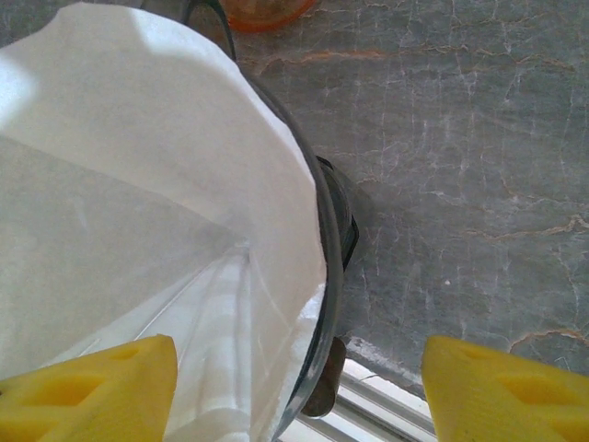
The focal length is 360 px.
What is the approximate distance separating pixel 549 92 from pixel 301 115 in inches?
5.97

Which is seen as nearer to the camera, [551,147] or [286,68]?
[551,147]

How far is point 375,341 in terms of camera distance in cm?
23.7

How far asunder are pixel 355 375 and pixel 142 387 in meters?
0.19

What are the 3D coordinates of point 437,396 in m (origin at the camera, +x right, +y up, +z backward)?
(0.033, -0.042, -0.085)

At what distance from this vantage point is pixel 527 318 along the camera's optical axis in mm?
215

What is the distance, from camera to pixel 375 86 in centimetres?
23.5

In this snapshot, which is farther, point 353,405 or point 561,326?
point 353,405

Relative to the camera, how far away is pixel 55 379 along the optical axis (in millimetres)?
69

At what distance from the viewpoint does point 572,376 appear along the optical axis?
6.9cm

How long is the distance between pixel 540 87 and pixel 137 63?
229 millimetres

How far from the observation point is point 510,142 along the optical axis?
0.22 metres

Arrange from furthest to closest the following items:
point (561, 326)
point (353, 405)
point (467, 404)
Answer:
point (353, 405)
point (561, 326)
point (467, 404)

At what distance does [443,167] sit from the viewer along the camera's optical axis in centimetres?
22.6

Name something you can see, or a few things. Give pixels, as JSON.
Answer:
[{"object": "filter", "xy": [119, 185]}]

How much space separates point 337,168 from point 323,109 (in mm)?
41

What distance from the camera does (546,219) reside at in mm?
212

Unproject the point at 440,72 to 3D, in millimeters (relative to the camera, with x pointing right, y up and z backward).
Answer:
(90, 92, -226)
